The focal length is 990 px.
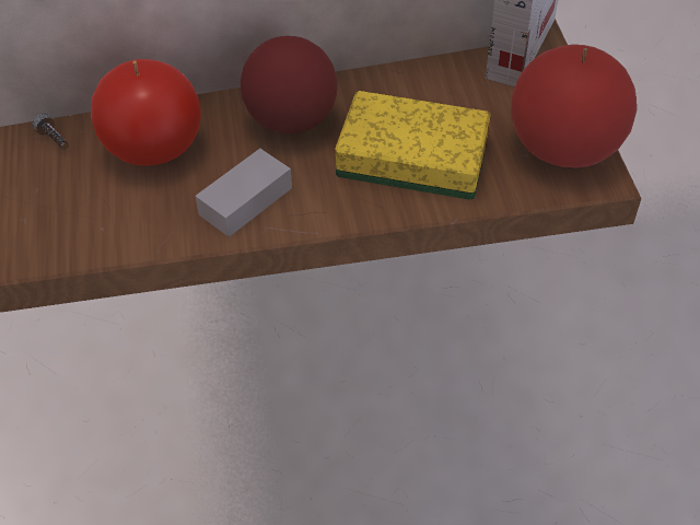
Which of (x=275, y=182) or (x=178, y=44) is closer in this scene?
(x=275, y=182)

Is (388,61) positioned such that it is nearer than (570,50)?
No

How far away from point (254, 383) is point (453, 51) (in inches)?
35.13

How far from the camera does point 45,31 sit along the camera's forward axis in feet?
2.165

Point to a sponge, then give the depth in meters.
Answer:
[412, 144], 0.657 meters

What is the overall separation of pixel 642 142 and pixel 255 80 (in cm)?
136.5

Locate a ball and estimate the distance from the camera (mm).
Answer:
(289, 84), 652 mm

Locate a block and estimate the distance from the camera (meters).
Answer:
[244, 191], 0.643 meters

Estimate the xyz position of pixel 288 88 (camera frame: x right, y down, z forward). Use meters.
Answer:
(-0.041, -0.115, 0.653)

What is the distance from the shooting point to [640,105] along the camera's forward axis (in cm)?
193.6

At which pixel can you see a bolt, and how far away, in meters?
(47,127), 0.695 meters

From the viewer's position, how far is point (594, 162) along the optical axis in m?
0.651

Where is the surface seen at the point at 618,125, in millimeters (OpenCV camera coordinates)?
(172, -88, 631)

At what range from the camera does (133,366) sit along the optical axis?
156.9 cm

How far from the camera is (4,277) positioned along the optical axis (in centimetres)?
62.5

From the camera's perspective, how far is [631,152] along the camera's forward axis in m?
1.854

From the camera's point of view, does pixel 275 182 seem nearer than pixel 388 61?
Yes

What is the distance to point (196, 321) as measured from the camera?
1.623 m

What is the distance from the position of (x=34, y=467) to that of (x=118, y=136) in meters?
0.956

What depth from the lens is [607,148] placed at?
25.20 inches

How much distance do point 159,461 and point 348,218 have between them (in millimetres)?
917
